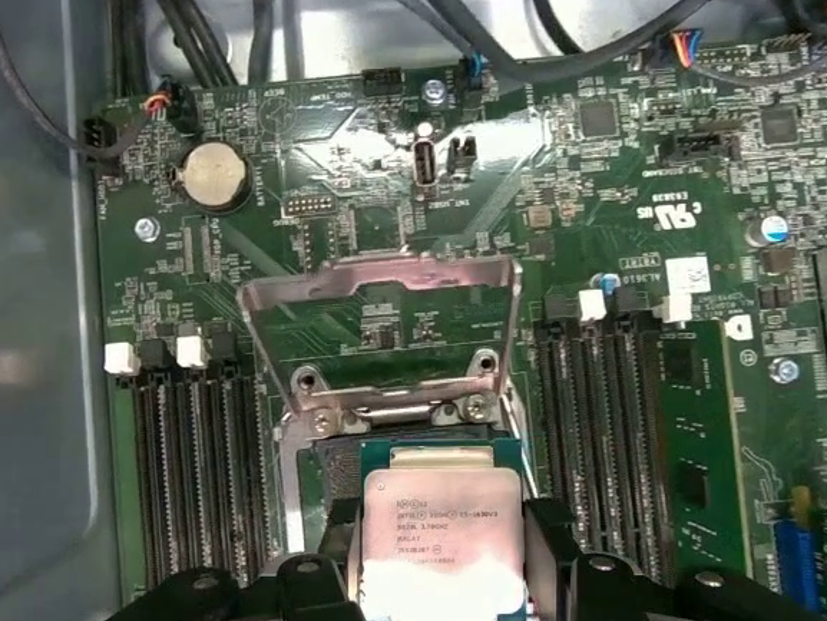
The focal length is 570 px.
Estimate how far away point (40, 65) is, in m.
0.163
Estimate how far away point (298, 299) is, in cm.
17.8
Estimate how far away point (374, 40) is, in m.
0.197
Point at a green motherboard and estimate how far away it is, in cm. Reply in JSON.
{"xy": [691, 423], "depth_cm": 15.5}
